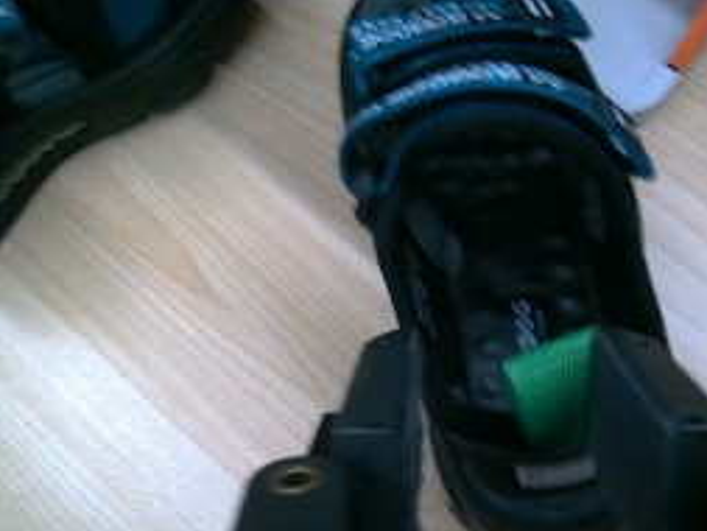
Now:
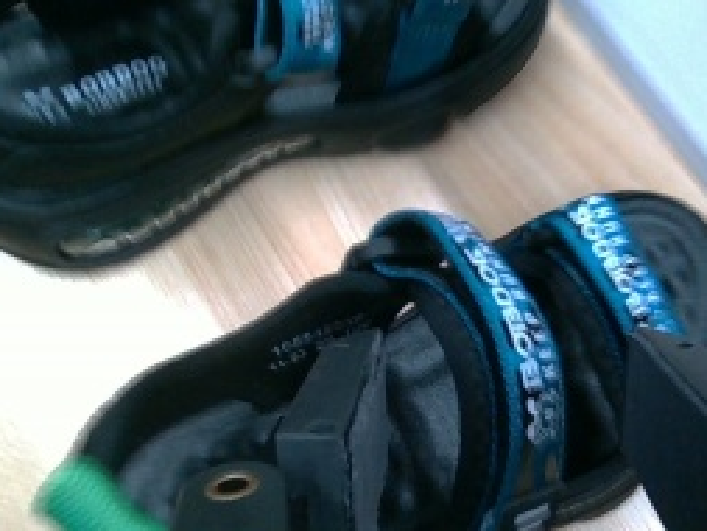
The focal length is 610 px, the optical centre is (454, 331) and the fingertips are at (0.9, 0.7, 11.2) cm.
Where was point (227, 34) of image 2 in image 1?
out of view
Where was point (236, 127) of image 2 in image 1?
out of view
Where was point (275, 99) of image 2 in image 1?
[12, 86]
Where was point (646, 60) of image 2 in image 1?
out of view
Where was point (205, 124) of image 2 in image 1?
out of view
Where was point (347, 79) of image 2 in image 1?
[80, 51]
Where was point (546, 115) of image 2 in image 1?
[303, 35]
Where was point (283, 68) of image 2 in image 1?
out of view
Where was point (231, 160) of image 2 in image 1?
[12, 161]
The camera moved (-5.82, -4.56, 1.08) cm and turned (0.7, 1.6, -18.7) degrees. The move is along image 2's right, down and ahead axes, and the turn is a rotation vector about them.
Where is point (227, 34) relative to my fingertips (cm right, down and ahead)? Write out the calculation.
Same point in image 1: out of view, so can't triangulate
Depth by eye: about 13.7 cm
Right of the camera = (x - centre x) * depth / focal length = (227 - 454) * 13.7 / 610 = -5.1 cm
Down from the camera = (y - centre y) * depth / focal length = (34 - 331) * 13.7 / 610 = -6.7 cm
Offset = (right, down, depth) - fingertips = (-5.1, -6.7, 13.7) - (0.9, 0.7, 11.2) = (-6.0, -7.4, 2.5) cm
Between the fingers? no
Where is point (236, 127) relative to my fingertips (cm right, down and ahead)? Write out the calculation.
Same point in image 1: out of view, so can't triangulate
Depth by eye: about 17.2 cm
Right of the camera = (x - centre x) * depth / focal length = (236 - 454) * 17.2 / 610 = -6.1 cm
Down from the camera = (y - centre y) * depth / focal length = (127 - 331) * 17.2 / 610 = -5.8 cm
Offset = (right, down, depth) - fingertips = (-6.1, -5.8, 17.2) - (0.9, 0.7, 11.2) = (-7.0, -6.5, 6.0) cm
Between the fingers? no
